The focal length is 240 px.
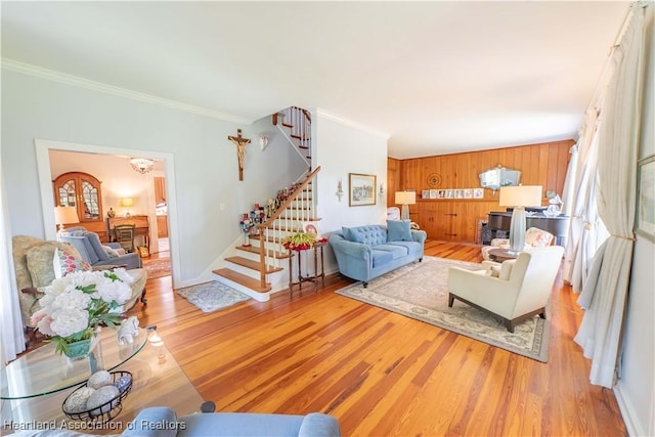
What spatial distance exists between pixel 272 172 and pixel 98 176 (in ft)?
15.2

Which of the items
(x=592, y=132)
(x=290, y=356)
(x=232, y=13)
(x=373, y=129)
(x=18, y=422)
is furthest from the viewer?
(x=373, y=129)

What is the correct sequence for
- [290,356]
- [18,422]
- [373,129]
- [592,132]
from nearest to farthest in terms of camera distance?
[18,422] → [290,356] → [592,132] → [373,129]

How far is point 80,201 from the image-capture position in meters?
5.81

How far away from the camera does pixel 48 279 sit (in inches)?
99.4

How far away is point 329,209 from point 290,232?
818mm

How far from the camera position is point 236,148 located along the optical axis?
4504 millimetres

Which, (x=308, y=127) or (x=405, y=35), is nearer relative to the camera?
(x=405, y=35)

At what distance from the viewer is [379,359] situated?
7.21 ft

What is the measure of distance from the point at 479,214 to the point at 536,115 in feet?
11.8

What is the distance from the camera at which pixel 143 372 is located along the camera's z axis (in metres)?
1.77

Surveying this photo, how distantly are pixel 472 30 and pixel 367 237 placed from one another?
10.7 feet

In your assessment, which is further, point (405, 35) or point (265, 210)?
point (265, 210)

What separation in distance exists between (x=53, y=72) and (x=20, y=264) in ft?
7.00

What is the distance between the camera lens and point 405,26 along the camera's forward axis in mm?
2043

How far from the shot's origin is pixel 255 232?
4.80m

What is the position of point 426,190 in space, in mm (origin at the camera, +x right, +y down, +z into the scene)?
(3377, -945, 8375)

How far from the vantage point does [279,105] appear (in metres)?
3.86

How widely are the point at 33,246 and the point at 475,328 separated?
4843mm

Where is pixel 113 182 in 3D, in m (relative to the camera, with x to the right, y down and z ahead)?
(-5.53, -0.92, 6.31)

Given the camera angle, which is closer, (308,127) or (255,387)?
(255,387)

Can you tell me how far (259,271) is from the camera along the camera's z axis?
12.4 ft

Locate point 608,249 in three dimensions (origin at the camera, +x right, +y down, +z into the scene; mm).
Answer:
(2069, 226, 1804)
